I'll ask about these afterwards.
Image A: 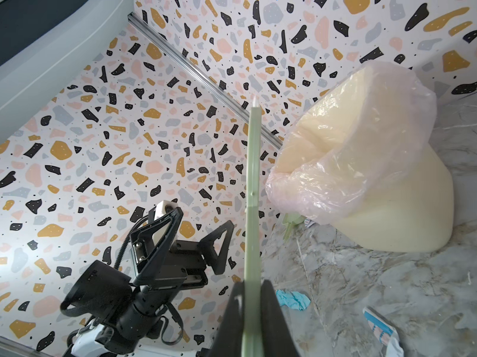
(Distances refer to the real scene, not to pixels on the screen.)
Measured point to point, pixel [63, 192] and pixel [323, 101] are 0.86 metres apart.
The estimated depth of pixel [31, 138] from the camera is 0.73 metres.
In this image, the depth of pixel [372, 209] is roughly 0.29 metres.
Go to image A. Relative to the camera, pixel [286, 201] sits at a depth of 0.35 metres.
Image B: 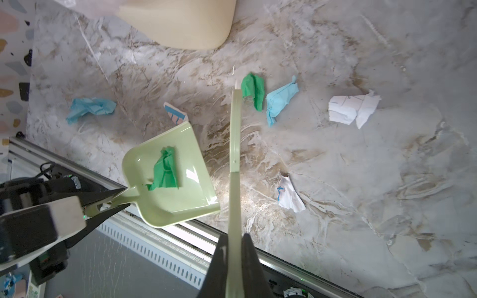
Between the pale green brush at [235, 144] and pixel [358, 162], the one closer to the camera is the pale green brush at [235, 144].
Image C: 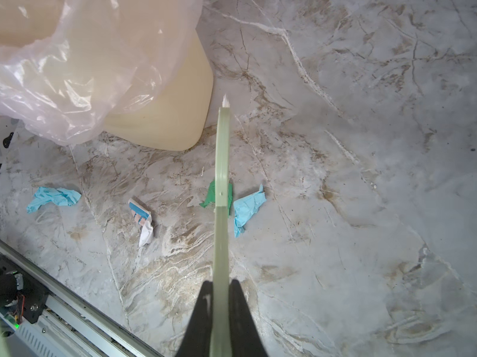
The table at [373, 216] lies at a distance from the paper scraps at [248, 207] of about 0.18 metres.
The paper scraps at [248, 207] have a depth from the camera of 0.32 metres.
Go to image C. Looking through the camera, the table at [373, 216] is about 0.31 metres away.
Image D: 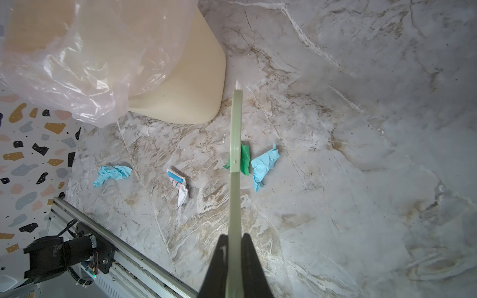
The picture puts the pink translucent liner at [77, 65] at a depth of 0.15 metres.
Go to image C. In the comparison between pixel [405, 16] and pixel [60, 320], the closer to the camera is pixel [405, 16].
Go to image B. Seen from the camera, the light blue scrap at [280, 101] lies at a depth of 0.29 metres.
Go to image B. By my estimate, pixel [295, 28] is 0.30 metres from the camera.
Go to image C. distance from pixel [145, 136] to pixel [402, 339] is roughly 0.43 metres
